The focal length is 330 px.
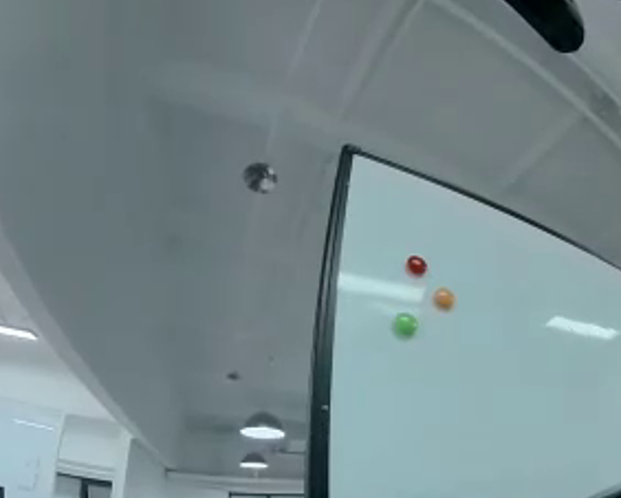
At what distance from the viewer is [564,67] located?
5.681ft

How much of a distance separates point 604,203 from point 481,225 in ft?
9.65

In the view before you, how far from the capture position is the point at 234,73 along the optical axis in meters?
2.40

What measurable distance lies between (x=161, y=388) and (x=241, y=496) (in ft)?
6.61

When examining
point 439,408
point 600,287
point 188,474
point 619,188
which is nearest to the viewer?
point 439,408

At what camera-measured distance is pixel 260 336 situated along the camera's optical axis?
13.299ft

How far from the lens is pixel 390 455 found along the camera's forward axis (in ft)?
0.89

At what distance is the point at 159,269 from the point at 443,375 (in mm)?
3652

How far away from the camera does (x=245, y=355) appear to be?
4.28 meters

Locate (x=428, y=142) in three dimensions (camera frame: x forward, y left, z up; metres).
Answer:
(2.475, -0.819, 0.839)

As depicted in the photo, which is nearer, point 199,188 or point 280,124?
point 280,124

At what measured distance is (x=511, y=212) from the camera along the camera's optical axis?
0.62 metres

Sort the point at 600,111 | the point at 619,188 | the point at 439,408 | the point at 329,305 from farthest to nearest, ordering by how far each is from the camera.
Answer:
the point at 619,188
the point at 600,111
the point at 329,305
the point at 439,408

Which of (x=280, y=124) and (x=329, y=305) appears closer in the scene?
(x=329, y=305)

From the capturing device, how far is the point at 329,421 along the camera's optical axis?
287 millimetres

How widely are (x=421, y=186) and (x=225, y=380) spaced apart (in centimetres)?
458.4

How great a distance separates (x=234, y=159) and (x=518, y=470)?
2.83 meters

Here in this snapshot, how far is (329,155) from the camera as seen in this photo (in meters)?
2.68

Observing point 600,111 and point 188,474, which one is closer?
point 600,111

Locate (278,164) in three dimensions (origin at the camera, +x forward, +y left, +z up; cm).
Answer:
(278.7, 25.5, 64.5)

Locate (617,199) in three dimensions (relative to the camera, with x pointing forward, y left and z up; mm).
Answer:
(2258, -2666, 680)

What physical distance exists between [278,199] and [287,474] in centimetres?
432.0

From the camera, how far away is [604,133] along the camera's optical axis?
184.9 cm
